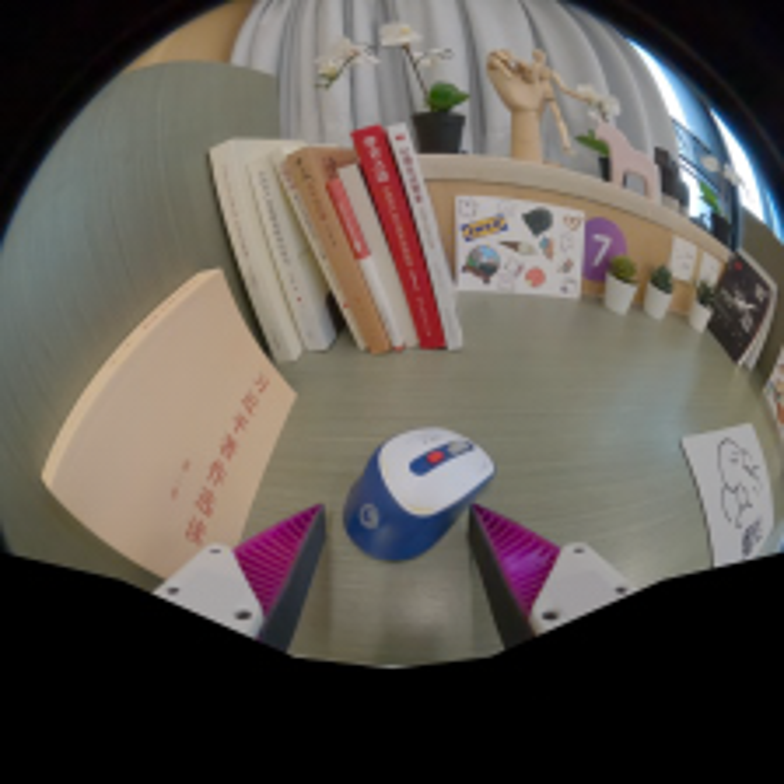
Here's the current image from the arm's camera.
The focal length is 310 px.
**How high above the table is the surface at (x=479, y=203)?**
Around 0.137m

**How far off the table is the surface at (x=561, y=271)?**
Around 0.043m

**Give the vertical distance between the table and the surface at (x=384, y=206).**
Around 0.159m

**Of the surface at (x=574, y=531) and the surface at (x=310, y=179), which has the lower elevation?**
The surface at (x=574, y=531)

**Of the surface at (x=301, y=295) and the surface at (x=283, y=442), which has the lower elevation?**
The surface at (x=283, y=442)

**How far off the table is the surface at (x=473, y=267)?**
Around 0.038m

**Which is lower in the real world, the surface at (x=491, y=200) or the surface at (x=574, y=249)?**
The surface at (x=574, y=249)

